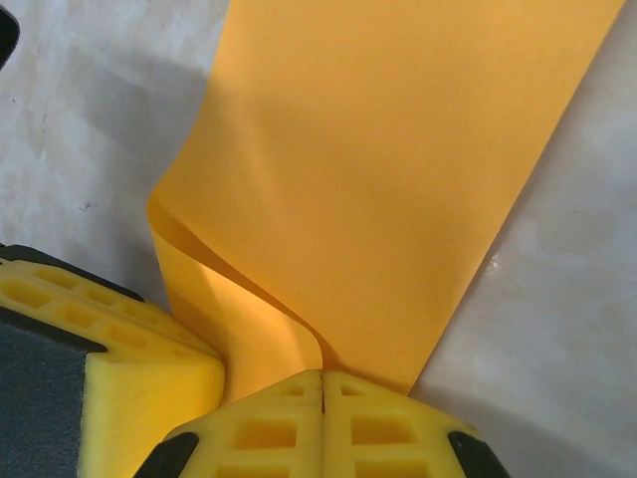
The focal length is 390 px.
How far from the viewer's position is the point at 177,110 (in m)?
0.132

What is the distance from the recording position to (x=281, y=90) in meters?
0.110

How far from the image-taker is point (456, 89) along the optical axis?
85mm

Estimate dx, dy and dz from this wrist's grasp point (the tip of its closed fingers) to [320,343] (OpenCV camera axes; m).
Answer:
(0.000, -0.010, 0.004)

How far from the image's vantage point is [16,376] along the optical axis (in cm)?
7.4

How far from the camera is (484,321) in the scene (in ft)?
0.261

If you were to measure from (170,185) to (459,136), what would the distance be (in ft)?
0.302

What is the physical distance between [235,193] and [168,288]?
3.7 cm

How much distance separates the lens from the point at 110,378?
3.13 inches

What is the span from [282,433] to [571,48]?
0.092m

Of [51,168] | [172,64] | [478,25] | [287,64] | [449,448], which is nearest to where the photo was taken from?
[449,448]

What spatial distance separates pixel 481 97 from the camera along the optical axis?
0.271 feet

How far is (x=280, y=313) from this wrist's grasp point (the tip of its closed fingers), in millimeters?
22

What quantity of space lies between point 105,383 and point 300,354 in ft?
0.143

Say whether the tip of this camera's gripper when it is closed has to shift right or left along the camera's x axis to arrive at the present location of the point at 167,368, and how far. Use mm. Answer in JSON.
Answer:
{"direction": "left", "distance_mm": 36}

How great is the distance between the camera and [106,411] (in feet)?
0.262

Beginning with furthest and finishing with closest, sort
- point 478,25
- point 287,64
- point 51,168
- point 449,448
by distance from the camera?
point 51,168, point 287,64, point 478,25, point 449,448

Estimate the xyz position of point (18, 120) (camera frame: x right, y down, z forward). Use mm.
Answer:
(-150, -61, 193)

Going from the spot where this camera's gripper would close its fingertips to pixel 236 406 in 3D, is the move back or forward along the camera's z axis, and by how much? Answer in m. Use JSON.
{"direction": "back", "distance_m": 0.020}

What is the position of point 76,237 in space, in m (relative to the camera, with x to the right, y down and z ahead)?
(-0.099, -0.002, 0.159)

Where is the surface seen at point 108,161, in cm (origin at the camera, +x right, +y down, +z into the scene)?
(-8.1, -3.2, 15.1)

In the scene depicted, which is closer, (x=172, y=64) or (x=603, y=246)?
(x=603, y=246)

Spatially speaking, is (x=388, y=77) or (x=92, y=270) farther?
(x=92, y=270)

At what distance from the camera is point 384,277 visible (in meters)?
0.090

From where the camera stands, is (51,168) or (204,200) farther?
(51,168)

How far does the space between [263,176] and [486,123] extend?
0.193ft

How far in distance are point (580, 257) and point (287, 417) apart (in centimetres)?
6.1
